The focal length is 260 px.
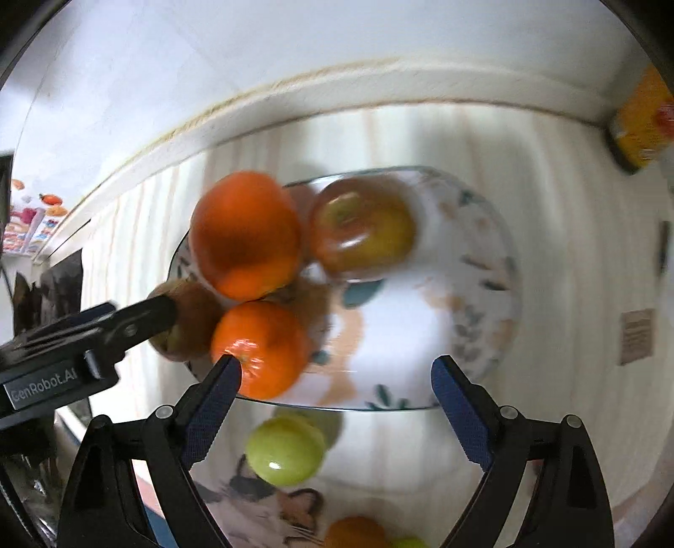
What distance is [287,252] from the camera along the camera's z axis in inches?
5.67

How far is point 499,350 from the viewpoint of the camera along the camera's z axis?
0.13m

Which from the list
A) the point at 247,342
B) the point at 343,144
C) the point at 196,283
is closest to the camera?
the point at 247,342

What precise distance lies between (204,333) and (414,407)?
145mm

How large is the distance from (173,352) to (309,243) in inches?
4.65

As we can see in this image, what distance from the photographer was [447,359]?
9.9 cm

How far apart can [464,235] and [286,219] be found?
4.50 inches

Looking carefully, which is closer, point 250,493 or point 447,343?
point 447,343

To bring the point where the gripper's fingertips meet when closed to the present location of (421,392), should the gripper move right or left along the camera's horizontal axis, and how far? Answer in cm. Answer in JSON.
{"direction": "right", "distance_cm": 5.3}

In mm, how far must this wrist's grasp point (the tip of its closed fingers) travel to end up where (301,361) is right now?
31

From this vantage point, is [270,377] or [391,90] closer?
[270,377]

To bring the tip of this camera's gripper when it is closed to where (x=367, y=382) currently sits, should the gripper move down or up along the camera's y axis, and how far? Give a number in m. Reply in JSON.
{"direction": "down", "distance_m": 0.027}

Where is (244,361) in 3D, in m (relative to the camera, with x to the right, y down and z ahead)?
(-0.052, 0.042, 0.138)

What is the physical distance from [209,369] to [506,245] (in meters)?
0.24

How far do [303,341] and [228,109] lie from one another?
222 millimetres

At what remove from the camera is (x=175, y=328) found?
0.15 meters

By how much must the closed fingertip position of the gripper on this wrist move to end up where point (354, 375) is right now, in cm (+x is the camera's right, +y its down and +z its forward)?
(1.1, 2.3, 4.1)

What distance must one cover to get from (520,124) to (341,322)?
9.43 inches

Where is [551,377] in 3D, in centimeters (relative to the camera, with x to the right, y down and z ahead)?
(16.6, 6.9, 14.1)

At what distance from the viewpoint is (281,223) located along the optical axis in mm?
139

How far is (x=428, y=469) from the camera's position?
159 mm

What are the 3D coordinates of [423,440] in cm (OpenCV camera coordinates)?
(6.5, 11.5, 16.3)

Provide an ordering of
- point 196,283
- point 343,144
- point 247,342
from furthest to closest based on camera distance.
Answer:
point 343,144, point 196,283, point 247,342

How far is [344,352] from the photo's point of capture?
0.581 ft

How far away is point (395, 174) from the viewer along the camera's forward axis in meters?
0.16

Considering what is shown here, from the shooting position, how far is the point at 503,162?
16.4 cm

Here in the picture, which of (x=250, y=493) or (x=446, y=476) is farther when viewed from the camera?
(x=250, y=493)
